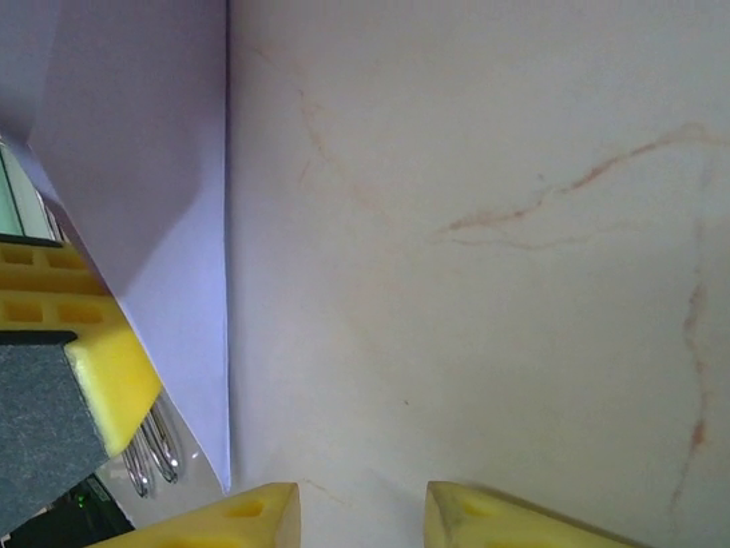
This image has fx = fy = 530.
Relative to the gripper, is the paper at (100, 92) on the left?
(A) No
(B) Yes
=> B
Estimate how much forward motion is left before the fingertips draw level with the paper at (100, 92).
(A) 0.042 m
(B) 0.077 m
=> A
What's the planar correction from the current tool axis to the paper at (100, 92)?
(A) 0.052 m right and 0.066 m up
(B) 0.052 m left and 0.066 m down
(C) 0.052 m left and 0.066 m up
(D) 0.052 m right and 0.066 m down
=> C
